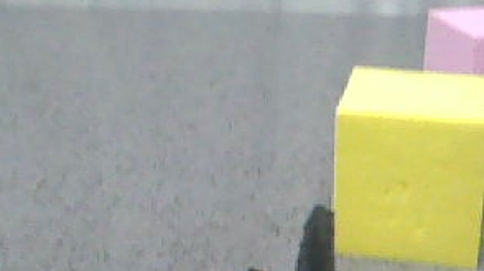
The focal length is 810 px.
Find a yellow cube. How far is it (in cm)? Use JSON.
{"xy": [415, 130], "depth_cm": 31.0}
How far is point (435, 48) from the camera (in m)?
0.48
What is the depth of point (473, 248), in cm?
32.2
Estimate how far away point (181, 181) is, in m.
0.40
